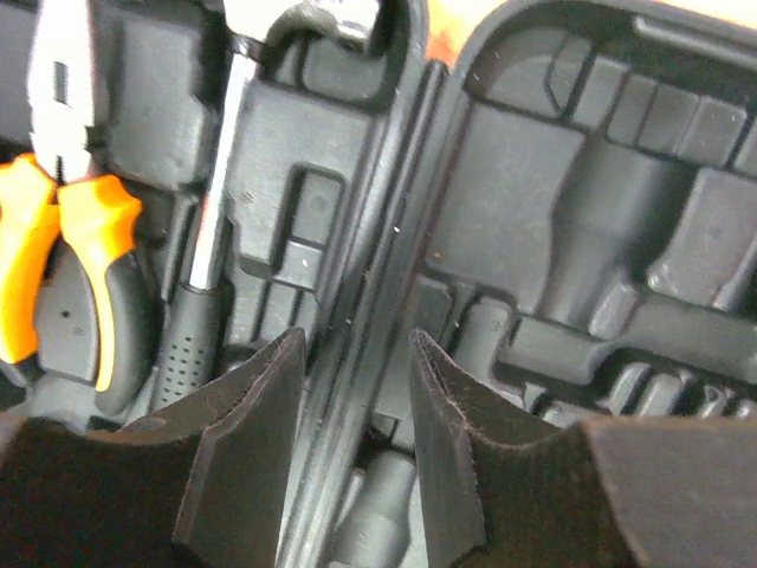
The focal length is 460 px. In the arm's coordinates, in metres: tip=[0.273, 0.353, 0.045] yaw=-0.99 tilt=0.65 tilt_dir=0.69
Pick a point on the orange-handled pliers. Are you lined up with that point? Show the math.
Orange-handled pliers: pixel (56, 194)
Where the gripper would land if lowered vertically: (356, 338)
Gap right in the image: about -0.092 m
Gap up in the image: about 0.047 m
Image right, in the arm's axes = (cos(yaw), sin(yaw)) = (cos(-0.99), sin(-0.99)) = (0.549, -0.836)
Image up, in the arm's axes = (-sin(yaw), cos(yaw)) = (0.836, 0.549)
Move = gap right * image right + gap up * image up = -0.092 * (0.549, -0.836) + 0.047 * (0.836, 0.549) = (-0.011, 0.103) m
Target = tip + move = (0.273, 0.353) + (-0.011, 0.103) = (0.262, 0.456) m
Distance to move = sqrt((-0.011)^2 + 0.103^2) = 0.104 m
Lined up (within 0.02 m)? 0.104 >= 0.02, so no
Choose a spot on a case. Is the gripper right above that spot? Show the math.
Case: pixel (539, 204)
Where the gripper would land if lowered vertically: (356, 338)
Gap right in the image: about 0.058 m
Gap up in the image: about 0.045 m
Image right, in the arm's axes = (cos(yaw), sin(yaw)) = (cos(-0.99), sin(-0.99)) = (0.549, -0.836)
Image up, in the arm's axes = (-sin(yaw), cos(yaw)) = (0.836, 0.549)
Move = gap right * image right + gap up * image up = 0.058 * (0.549, -0.836) + 0.045 * (0.836, 0.549) = (0.069, -0.024) m
Target = tip + move = (0.273, 0.353) + (0.069, -0.024) = (0.342, 0.329) m
Distance to move = sqrt(0.069^2 + (-0.024)^2) = 0.073 m
Lined up (within 0.02 m)? 0.073 >= 0.02, so no
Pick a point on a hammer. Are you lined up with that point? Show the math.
Hammer: pixel (258, 24)
Where the gripper would land if lowered vertically: (356, 338)
Gap right in the image: about -0.028 m
Gap up in the image: about 0.095 m
Image right, in the arm's axes = (cos(yaw), sin(yaw)) = (cos(-0.99), sin(-0.99)) = (0.549, -0.836)
Image up, in the arm's axes = (-sin(yaw), cos(yaw)) = (0.836, 0.549)
Move = gap right * image right + gap up * image up = -0.028 * (0.549, -0.836) + 0.095 * (0.836, 0.549) = (0.064, 0.076) m
Target = tip + move = (0.273, 0.353) + (0.064, 0.076) = (0.337, 0.429) m
Distance to move = sqrt(0.064^2 + 0.076^2) = 0.099 m
Lined up (within 0.02 m)? 0.099 >= 0.02, so no
